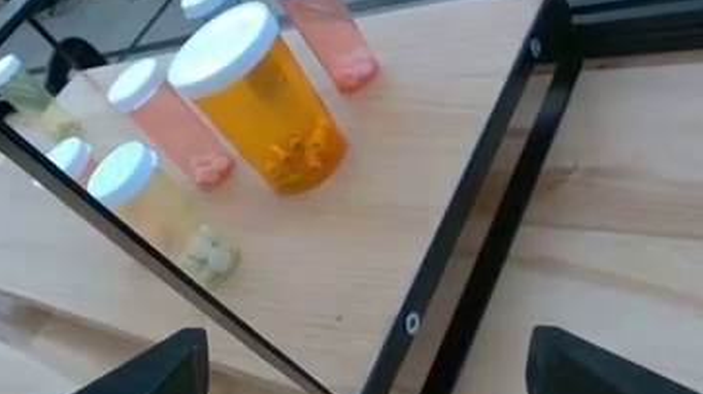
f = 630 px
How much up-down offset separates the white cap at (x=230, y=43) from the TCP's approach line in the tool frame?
A correction of 4.5cm up.
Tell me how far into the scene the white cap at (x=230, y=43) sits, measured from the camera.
Looks like 22.2cm.
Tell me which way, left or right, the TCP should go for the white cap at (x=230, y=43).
Easy: left.
